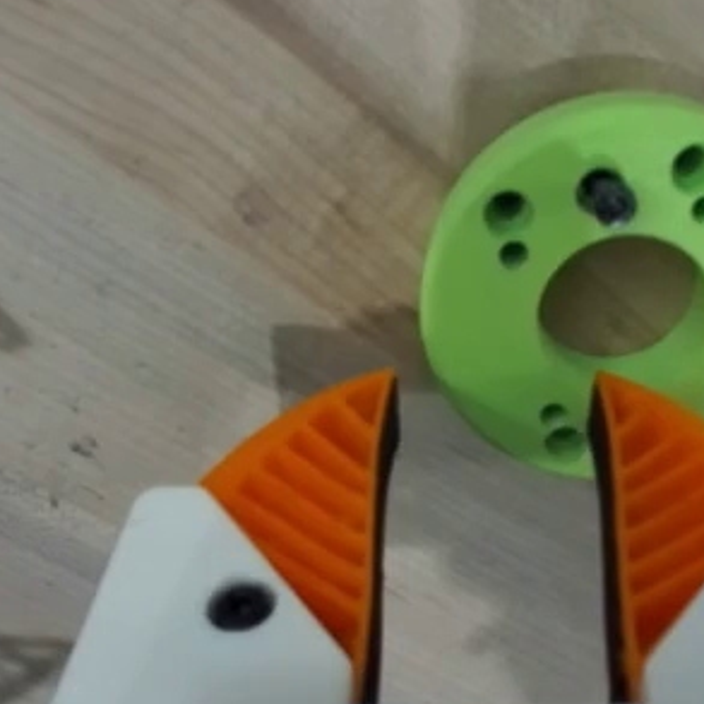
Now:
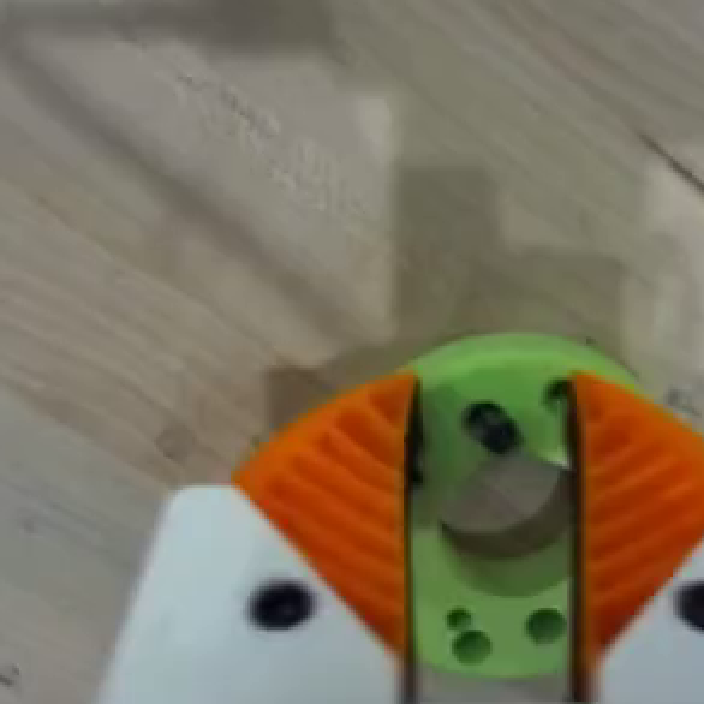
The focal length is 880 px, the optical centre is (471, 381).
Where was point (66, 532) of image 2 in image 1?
[139, 299]
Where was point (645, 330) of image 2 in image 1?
out of view
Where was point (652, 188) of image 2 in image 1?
out of view
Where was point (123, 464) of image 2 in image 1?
[198, 227]
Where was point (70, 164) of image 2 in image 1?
out of view
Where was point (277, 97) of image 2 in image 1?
out of view
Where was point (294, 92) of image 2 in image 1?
out of view
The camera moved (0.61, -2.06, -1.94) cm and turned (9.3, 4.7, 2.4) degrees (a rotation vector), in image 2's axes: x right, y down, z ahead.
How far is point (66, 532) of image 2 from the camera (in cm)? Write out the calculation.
In image 1: (139, 299)
Lens distortion: small
Corrected for the turn = (139, 299) rotated by (-9.3, -4.7, -2.4) degrees = (54, 458)
Disparity in y = 458 - 532 = -74 px
Pixels from centre = 458 - 381 = 77 px
Depth = (focal length · move down - pixels from centre · move ahead) / disparity = (880 · (-2.06) - 77 · (-1.94)) / (-74) = (-1812.8 - (-149.38)) / (-74) = -1663.42 / (-74) = 22.5 cm
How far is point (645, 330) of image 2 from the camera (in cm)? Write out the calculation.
In image 1: out of view, so can't triangulate
Depth ≈ 22.1 cm
